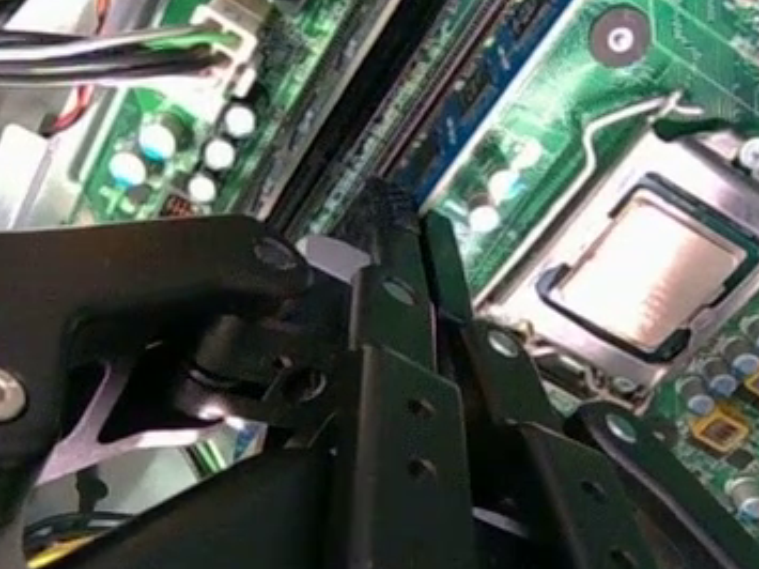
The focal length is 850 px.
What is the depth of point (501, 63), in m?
0.170
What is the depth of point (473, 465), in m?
0.112
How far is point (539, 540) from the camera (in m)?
0.091
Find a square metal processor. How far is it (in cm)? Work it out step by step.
Pixel: (659, 268)
Endpoints: (601, 331), (699, 220)
Size in pixels = sqrt((699 - 601)^2 + (331 - 220)^2) = 148 px
Physical size ≈ 3.3 cm
Distance from the camera = focal length * physical size / size in pixels = 850 * 3.3 / 148 = 19.0 cm
